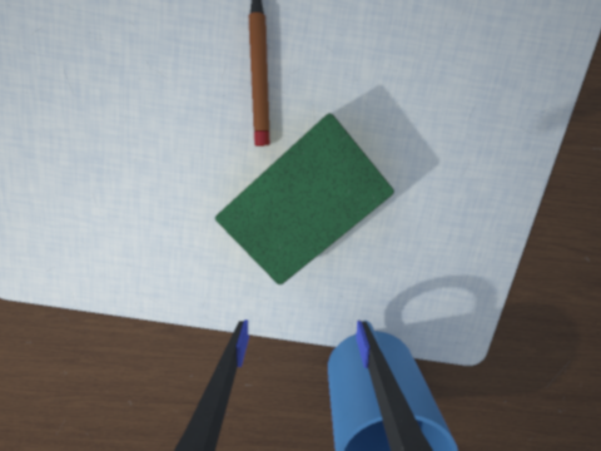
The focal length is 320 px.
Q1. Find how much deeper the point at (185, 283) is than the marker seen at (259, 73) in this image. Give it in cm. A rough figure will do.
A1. 6 cm

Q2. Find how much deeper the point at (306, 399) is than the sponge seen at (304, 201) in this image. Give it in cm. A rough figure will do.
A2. 9 cm

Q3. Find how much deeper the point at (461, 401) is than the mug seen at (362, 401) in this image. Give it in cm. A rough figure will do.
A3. 9 cm

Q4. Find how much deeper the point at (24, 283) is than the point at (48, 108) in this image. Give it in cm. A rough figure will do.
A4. 4 cm

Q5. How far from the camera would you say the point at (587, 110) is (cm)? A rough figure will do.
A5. 25 cm

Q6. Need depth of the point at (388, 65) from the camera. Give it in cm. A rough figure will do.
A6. 24 cm

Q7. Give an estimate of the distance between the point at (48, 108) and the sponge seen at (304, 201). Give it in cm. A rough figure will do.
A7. 22 cm

